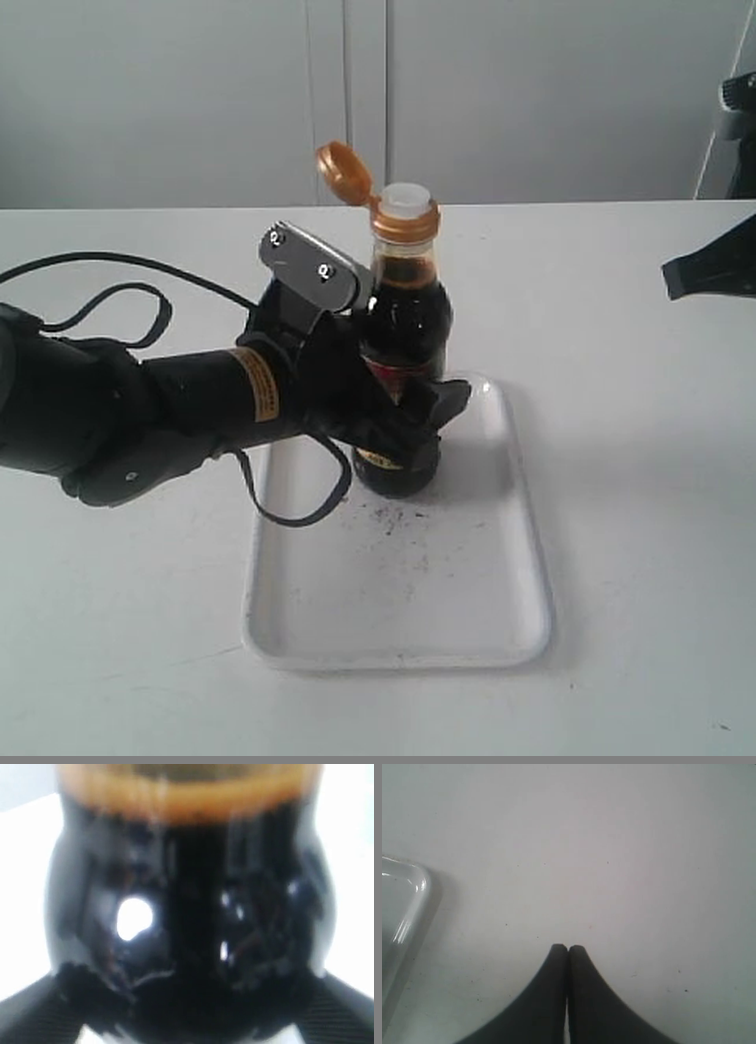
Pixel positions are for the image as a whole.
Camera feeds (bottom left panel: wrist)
* **nearer item, the spot at (328,992) vs the spot at (351,879):** the spot at (328,992)
* **nearer to lens (the spot at (355,944) / the spot at (334,996)):** the spot at (334,996)
* **d(the spot at (328,992), the spot at (336,852)):** 29.6 cm
* **farther from camera (the spot at (353,930) vs the spot at (336,840)):** the spot at (336,840)
* **range the spot at (336,840) to the spot at (355,944):** 15.5 cm
* **spatial distance the spot at (353,930) to the spot at (334,996):** 21.6 cm
